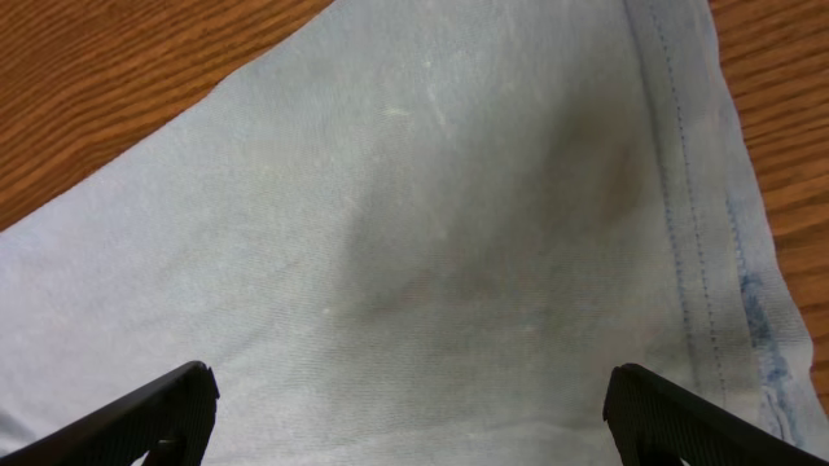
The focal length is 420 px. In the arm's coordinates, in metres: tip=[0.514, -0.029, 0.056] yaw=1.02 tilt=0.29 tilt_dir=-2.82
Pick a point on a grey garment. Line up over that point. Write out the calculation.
Grey garment: pixel (438, 221)
Spot straight below the gripper: (447, 290)
Gap right in the image ~ -0.004 m
Gap up in the image ~ 0.025 m
Image right, in the arm's axes = (cos(yaw), sin(yaw)) = (cos(1.02), sin(1.02)) = (0.523, 0.852)
Image up, in the arm's axes = (-sin(yaw), cos(yaw)) = (-0.852, 0.523)
Move = gap right * image right + gap up * image up = -0.004 * (0.523, 0.852) + 0.025 * (-0.852, 0.523) = (-0.023, 0.010) m
Target = tip + move = (0.514, -0.029) + (-0.023, 0.010) = (0.491, -0.019) m
Distance to move = sqrt((-0.023)**2 + 0.010**2) = 0.025 m
Already lined up (within 0.02 m)? 0.025 >= 0.02, so no
